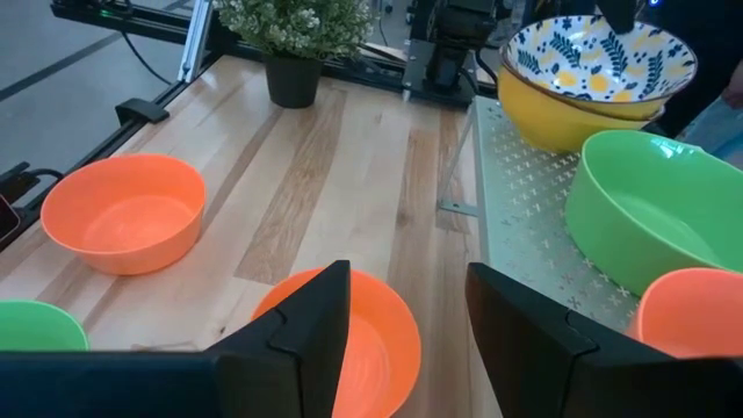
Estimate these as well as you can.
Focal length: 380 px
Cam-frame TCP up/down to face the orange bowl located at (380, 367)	Down
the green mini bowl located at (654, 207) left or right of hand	Right
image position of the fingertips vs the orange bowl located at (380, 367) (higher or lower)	Higher
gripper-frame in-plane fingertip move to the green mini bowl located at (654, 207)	Right by 17.8 centimeters / down by 2.9 centimeters
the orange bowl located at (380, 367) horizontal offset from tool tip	Left by 0.4 centimeters
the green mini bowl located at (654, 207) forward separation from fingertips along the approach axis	14.2 centimeters
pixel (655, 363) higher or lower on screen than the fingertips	Lower
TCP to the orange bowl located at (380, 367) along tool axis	13.3 centimeters
